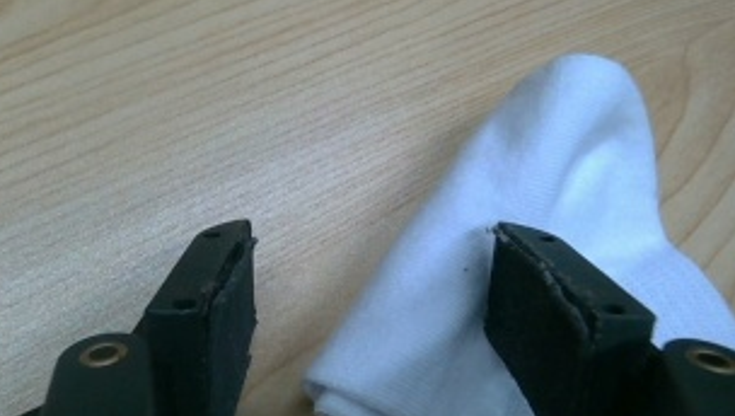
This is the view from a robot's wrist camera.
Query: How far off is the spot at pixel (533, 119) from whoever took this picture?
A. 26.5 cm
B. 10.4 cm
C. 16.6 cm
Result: B
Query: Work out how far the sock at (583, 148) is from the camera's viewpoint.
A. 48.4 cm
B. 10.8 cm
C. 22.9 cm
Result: B
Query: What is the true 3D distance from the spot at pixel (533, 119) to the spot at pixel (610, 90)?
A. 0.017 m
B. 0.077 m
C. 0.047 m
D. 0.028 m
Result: A
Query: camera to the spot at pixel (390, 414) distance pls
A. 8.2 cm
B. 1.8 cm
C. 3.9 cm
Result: A
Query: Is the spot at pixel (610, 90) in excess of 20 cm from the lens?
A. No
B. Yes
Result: A
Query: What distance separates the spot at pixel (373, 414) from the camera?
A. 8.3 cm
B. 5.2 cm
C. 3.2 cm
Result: A
